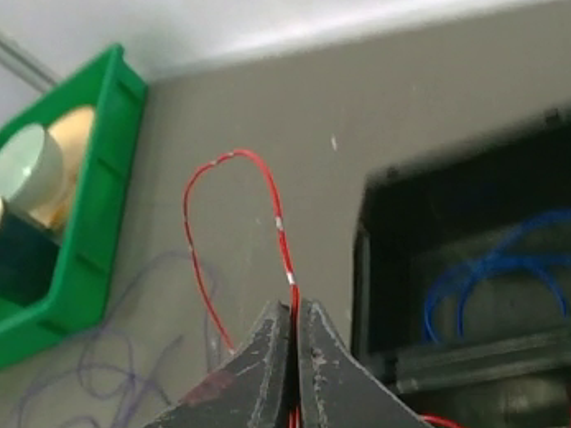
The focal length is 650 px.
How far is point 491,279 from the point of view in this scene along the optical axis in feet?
1.22

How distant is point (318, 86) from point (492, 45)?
6.61 inches

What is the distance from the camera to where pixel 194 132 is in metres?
0.69

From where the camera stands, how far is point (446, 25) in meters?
0.52

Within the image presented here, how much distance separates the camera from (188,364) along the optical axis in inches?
19.80

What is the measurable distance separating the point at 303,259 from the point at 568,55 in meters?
0.23

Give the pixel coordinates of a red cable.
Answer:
(234,153)

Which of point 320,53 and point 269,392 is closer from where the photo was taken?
point 269,392

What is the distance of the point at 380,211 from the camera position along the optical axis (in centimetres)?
37.9

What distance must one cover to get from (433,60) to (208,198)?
23.8 centimetres

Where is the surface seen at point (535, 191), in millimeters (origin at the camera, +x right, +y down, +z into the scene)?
(138, -12, 349)

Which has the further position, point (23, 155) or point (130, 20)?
point (130, 20)

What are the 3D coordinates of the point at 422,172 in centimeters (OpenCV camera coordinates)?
(7.4, -2.3, 34.6)

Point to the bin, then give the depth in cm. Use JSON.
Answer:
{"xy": [494, 358], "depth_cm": 26.2}

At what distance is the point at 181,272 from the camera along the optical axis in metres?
0.57

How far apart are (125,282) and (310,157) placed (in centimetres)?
22.0

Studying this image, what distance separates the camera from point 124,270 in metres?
0.63

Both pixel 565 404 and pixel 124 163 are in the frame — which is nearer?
pixel 565 404

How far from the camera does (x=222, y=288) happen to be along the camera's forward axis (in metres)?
0.52
